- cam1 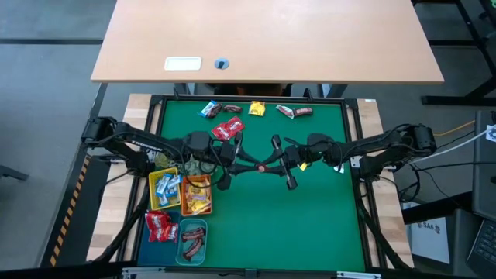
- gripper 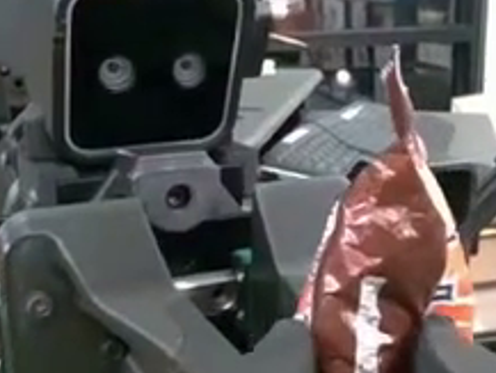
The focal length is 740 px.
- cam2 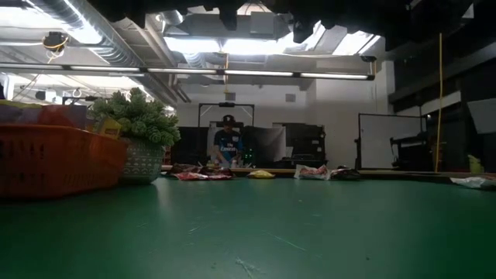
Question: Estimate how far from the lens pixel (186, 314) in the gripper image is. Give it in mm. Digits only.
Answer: 142

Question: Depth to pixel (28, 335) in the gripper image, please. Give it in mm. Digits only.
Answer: 148

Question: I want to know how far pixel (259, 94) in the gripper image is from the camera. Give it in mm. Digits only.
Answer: 1156

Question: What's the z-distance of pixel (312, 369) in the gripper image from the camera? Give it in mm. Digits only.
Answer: 85

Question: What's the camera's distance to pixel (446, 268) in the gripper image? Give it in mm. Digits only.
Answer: 99

